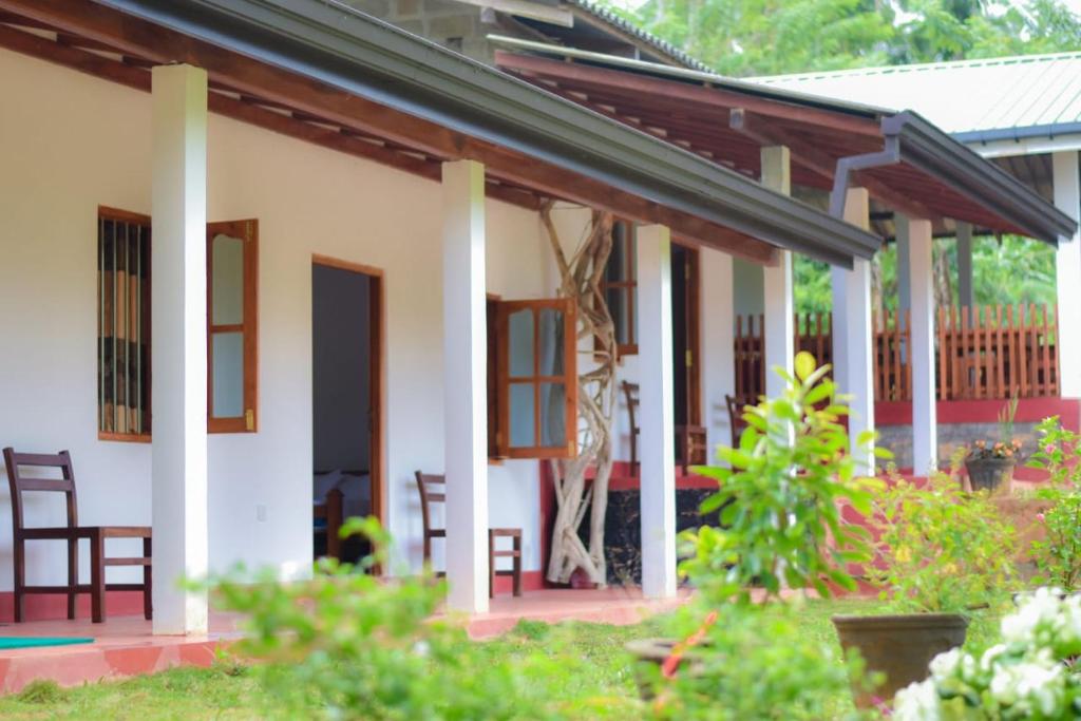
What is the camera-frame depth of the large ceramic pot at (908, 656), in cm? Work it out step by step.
Edges: (833, 625), (968, 621)
True span across the view ≈ 34.2 cm
Apparent span = √((968 − 833)² + (625 − 621)²) = 135 px
Focal length ≈ 1750 px
Distance = focal length × true span ÷ apparent span = 1750 × 34.2 ÷ 135 = 443.3 cm
